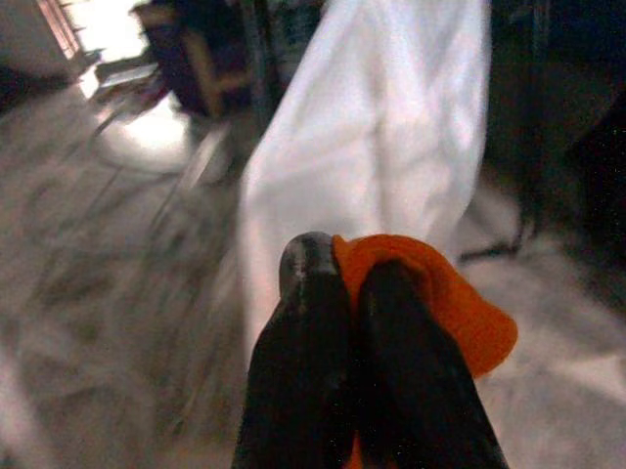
Estimate how far from the lens the spot at pixel (143, 439) is. Use centimetres. A rough figure will do.
Roughly 77 cm.

Estimate how far from the lens the spot at pixel (49, 351) is. Use centimetres. A rough figure will do.
Roughly 91 cm.

Estimate how far from the lens the spot at pixel (156, 296) is. Use centimetres. A rough figure will do.
Roughly 99 cm.

Estimate how far from the lens the spot at pixel (586, 232) is. Use centimetres. A rough figure will do.
Roughly 93 cm.

Estimate how far from the lens the spot at pixel (112, 386) is. Use centimetres. A rough figure will do.
Roughly 84 cm.

Estimate how far from the lens the spot at pixel (177, 283) is. Use centimetres. A rough figure will do.
Roughly 101 cm.

Distance between the spot at pixel (177, 283) and the spot at pixel (107, 406) please
Use centimetres. A rough figure will do.
Roughly 31 cm.

